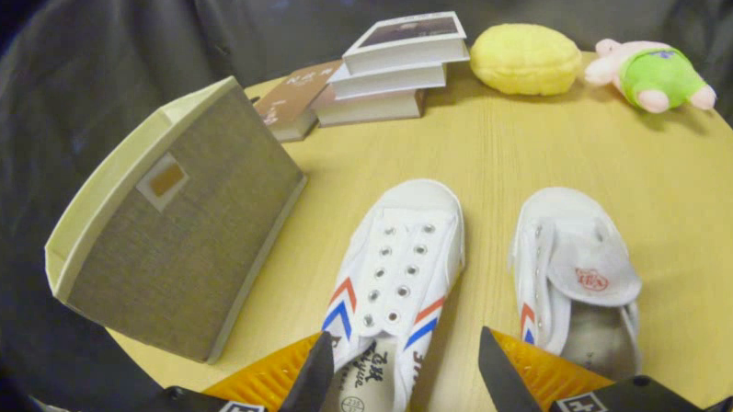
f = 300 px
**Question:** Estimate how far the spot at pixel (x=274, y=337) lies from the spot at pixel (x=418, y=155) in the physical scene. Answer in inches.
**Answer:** 10.6 in.

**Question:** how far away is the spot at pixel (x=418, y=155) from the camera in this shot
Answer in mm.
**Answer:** 344 mm.

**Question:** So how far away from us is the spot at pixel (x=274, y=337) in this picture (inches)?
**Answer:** 9.4 in.

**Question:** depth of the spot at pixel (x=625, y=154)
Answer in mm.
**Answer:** 241 mm.

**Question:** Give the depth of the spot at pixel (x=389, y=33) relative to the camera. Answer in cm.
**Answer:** 41.6 cm.

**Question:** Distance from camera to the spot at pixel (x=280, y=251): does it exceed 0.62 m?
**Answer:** No.

